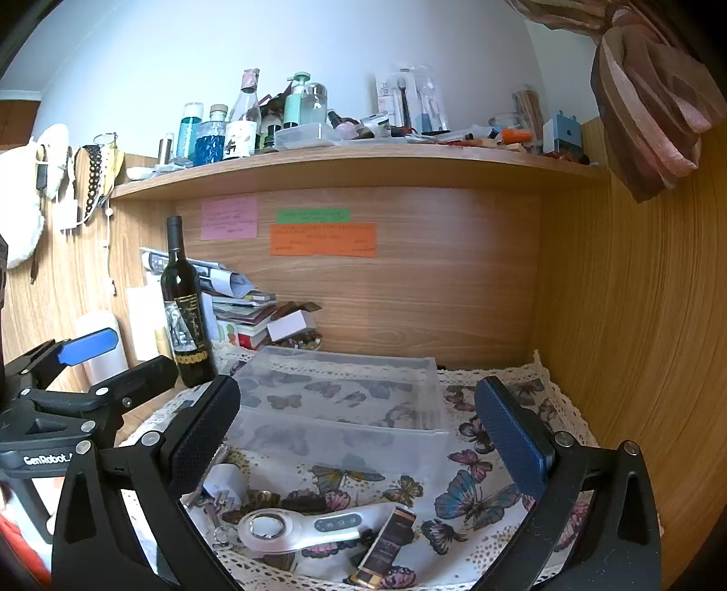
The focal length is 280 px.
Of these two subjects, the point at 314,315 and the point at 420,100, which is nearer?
the point at 420,100

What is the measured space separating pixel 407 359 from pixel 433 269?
18.5cm

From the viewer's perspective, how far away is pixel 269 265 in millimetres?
534

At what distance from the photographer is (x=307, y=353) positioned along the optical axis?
405mm

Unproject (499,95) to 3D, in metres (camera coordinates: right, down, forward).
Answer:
(0.280, -0.404, 0.387)

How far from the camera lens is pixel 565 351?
0.329 meters

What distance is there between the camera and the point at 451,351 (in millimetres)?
516

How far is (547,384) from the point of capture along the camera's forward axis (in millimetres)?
353

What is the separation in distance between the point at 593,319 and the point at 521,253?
8.33 inches

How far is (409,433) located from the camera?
0.236 m

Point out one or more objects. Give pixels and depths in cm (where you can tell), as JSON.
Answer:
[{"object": "white plug adapter", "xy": [225, 484], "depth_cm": 20.5}, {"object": "dark wine bottle", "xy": [186, 308], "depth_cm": 38.1}, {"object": "brown-gold lipstick case", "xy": [386, 546]}, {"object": "clear plastic box", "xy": [341, 400]}]

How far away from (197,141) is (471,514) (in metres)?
0.573

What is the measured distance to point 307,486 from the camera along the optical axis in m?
0.242

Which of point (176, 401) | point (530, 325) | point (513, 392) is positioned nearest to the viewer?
point (176, 401)

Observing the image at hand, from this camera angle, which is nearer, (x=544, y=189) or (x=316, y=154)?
(x=316, y=154)

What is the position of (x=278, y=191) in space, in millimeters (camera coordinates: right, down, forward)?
(-148, -209, 491)

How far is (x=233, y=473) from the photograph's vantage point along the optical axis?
0.224 metres

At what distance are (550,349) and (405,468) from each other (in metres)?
0.309
